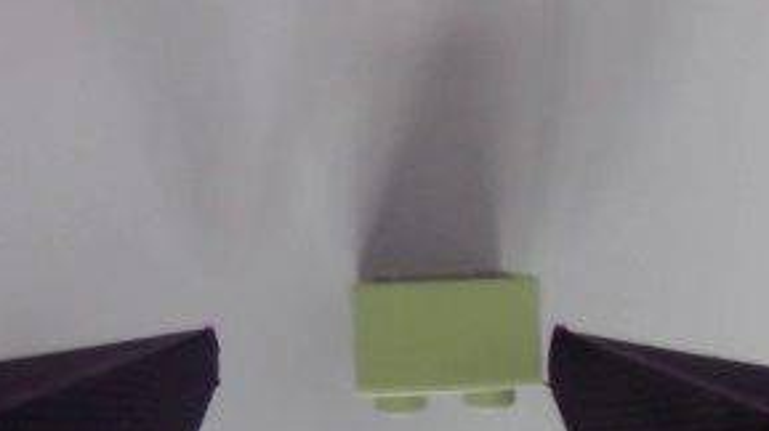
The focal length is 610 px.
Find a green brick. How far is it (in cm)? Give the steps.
Pixel: (448, 333)
Edge pixels: (355, 347), (538, 341)
Apparent size = √((538 − 355)² + (347 − 341)²) = 183 px
Actual size ≈ 3.1 cm
Depth = focal length × actual size / apparent size = 610 × 3.1 / 183 = 10.3 cm
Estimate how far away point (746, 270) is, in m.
0.132
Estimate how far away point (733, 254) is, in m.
0.133
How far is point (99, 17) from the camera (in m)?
0.133
